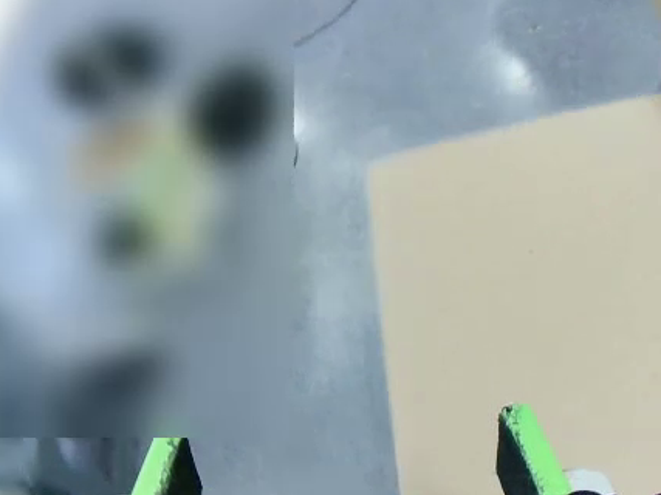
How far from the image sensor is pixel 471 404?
16.50 inches

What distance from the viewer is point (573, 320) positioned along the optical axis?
41.4cm

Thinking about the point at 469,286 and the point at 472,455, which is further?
the point at 469,286

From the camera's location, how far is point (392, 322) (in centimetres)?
47.9

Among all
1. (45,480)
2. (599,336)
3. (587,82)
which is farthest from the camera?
(587,82)

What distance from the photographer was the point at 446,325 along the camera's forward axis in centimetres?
45.6

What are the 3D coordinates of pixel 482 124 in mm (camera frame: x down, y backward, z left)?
(-383, -1644, -459)

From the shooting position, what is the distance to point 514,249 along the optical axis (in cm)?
46.0

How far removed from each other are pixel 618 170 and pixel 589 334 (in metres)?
0.155

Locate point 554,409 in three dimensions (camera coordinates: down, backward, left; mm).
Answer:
(123, -390, -171)

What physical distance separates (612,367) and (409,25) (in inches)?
72.15

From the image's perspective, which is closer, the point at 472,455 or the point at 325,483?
the point at 472,455

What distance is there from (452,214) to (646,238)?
6.86 inches

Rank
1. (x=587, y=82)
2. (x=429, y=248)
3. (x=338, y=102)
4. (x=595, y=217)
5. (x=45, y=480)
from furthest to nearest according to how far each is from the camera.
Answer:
(x=338, y=102) → (x=587, y=82) → (x=45, y=480) → (x=429, y=248) → (x=595, y=217)

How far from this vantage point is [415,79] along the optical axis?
1.831m

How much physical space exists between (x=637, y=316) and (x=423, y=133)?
4.545 ft

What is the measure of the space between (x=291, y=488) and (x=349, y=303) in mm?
551

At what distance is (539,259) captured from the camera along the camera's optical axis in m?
0.447

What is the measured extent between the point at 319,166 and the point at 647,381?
1536 millimetres

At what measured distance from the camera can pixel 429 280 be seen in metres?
0.480

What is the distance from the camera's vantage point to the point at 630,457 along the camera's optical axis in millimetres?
351

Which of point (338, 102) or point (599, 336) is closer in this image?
point (599, 336)

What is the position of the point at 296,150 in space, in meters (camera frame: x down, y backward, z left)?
(-0.334, -1.907, 0.120)
